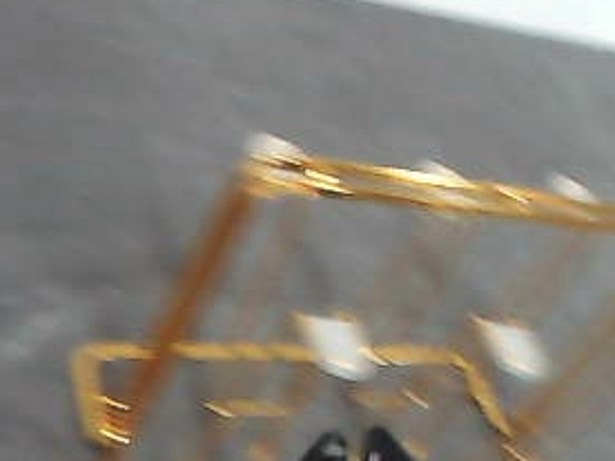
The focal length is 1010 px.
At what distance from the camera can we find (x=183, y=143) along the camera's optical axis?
63.2 cm

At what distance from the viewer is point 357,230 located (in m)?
0.644

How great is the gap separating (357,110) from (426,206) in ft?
1.281

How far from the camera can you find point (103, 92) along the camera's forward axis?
0.634 meters

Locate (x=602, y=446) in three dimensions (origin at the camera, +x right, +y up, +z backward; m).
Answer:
(0.175, -0.128, -0.594)

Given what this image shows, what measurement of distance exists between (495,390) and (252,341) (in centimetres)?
15.2

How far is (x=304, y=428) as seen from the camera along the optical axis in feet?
1.661

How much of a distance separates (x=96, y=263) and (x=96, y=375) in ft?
0.239

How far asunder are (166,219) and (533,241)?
288mm

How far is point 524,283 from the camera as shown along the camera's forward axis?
2.237ft

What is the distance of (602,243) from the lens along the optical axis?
76.7 cm

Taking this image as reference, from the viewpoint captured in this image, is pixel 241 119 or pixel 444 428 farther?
pixel 241 119

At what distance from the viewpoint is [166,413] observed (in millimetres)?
478

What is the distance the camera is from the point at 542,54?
974mm

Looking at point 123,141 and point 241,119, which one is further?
point 241,119

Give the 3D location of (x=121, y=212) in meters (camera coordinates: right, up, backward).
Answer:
(-0.102, 0.010, -0.563)
